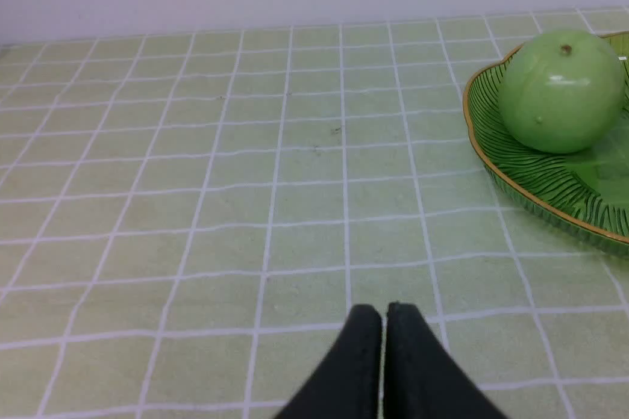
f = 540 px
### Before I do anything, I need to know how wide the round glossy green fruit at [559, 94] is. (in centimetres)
7.6 cm

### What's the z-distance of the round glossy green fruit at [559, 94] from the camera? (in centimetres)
33.9 cm

